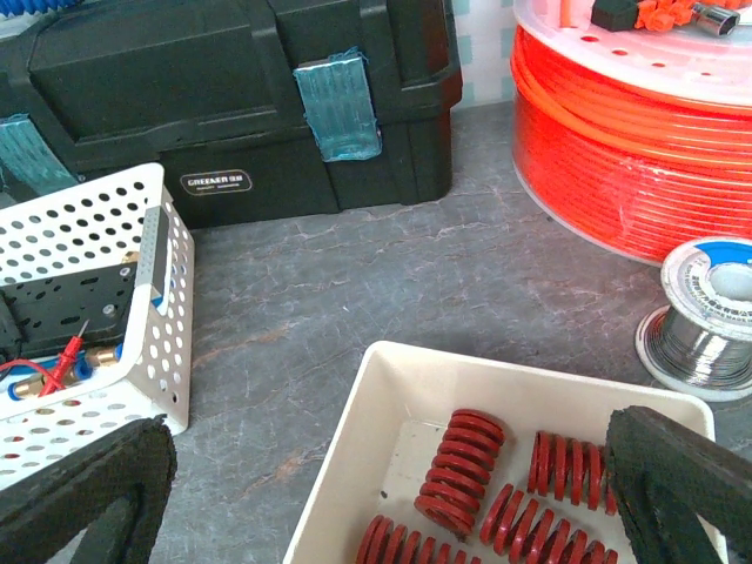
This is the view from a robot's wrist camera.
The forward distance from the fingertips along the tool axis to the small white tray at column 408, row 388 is 12 cm.
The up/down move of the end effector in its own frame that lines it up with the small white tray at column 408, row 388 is 9 cm down.
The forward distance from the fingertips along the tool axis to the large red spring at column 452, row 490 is 7 cm.
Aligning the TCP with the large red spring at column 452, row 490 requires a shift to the right.
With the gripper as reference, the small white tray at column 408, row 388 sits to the right.
